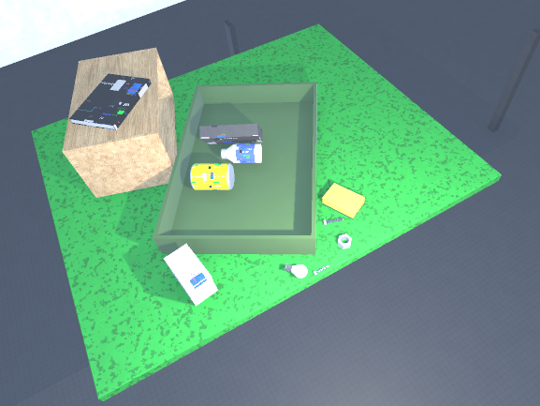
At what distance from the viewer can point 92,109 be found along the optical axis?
44.35 inches

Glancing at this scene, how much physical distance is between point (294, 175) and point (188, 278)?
17.31 inches

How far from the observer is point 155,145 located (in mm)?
1096

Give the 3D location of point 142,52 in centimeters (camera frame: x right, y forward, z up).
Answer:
(-40.0, 130.4, 47.5)

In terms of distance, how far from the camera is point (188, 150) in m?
1.254

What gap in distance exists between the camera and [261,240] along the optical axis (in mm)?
981

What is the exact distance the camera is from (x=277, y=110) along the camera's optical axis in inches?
53.60

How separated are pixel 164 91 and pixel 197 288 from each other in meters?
0.797

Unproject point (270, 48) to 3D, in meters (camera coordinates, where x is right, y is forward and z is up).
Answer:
(0.004, 1.591, 0.603)

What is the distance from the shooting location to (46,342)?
167.3cm

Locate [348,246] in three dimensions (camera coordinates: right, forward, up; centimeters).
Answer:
(19.8, 101.0, -10.9)

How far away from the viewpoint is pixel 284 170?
1.196m

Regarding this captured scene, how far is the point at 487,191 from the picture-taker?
1.885 metres

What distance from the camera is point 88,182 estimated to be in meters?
1.158

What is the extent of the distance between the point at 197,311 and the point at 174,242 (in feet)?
0.594

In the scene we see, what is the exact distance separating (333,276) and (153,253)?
2.874 ft
